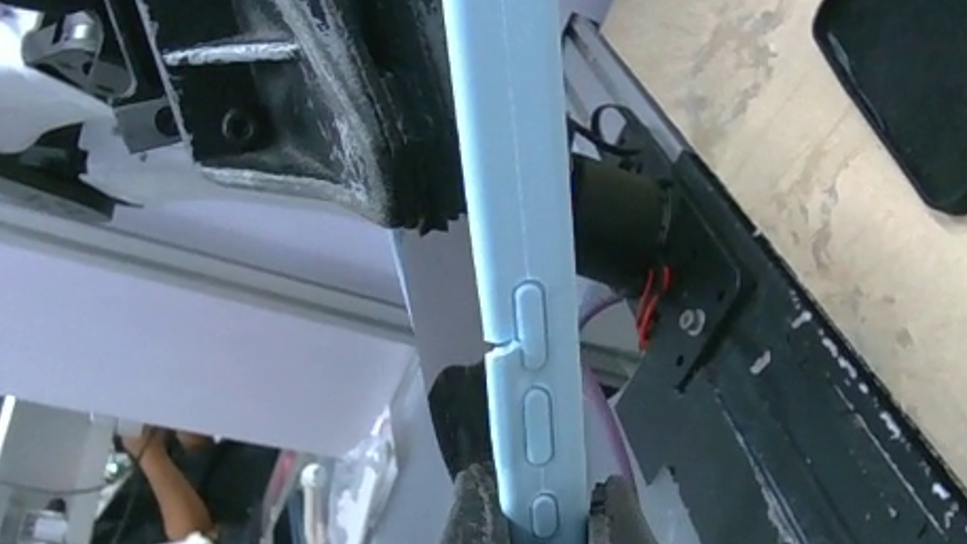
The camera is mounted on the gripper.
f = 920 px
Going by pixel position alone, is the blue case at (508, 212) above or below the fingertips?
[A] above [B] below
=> A
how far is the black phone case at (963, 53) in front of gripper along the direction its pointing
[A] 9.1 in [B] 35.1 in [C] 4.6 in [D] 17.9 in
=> A
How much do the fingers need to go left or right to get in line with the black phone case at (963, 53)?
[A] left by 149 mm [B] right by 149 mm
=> B
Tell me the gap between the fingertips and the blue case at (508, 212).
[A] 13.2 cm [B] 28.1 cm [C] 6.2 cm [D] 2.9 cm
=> C
